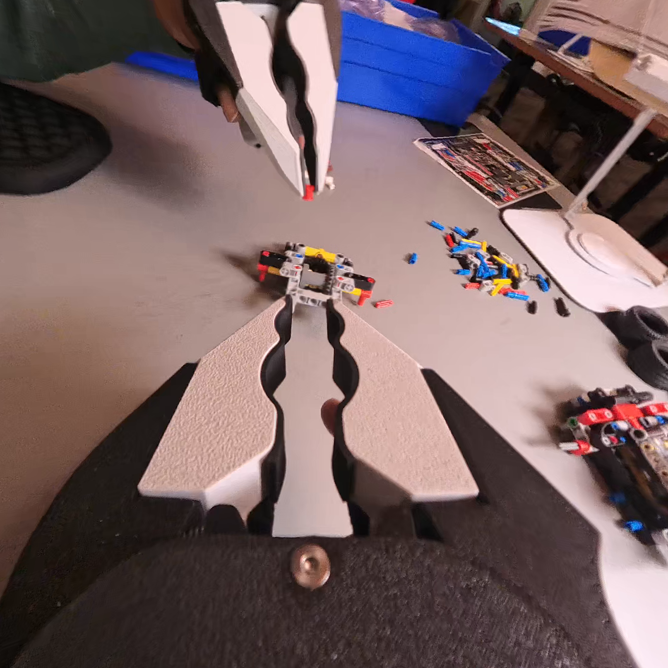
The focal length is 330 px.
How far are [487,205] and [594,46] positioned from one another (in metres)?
0.169

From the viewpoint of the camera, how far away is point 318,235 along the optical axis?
0.310 meters

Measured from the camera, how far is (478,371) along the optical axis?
0.270 meters

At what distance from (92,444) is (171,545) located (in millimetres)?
149

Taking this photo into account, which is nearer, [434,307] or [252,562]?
[252,562]

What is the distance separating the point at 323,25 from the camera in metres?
0.197

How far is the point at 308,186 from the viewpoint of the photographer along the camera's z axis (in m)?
0.214

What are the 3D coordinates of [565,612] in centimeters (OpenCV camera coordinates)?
(3.3, 4.0, 5.1)

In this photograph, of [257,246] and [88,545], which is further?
[257,246]

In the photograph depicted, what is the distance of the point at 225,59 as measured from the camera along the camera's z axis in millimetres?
172

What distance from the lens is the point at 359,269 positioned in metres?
0.298

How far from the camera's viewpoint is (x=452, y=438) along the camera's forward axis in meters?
0.076

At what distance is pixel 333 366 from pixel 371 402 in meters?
0.029

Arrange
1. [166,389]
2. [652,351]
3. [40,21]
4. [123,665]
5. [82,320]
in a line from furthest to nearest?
1. [652,351]
2. [40,21]
3. [82,320]
4. [166,389]
5. [123,665]

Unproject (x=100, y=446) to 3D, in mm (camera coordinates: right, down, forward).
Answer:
(-51, 25, 70)

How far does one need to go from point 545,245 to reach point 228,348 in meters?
0.437

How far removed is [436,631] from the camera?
45 millimetres

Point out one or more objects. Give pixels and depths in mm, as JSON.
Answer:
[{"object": "small red lego pin", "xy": [307, 192], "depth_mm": 213}]
